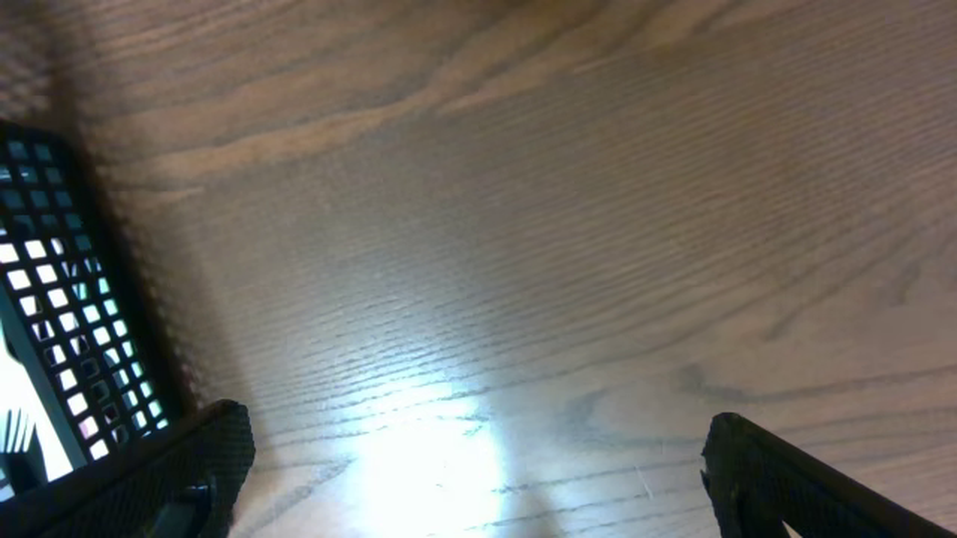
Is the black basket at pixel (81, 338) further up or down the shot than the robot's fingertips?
up
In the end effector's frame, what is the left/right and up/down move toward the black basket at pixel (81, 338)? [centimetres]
19.1 centimetres to the left / 5.7 centimetres down
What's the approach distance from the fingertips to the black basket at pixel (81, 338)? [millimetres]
124 millimetres
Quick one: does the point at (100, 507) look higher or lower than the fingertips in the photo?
lower
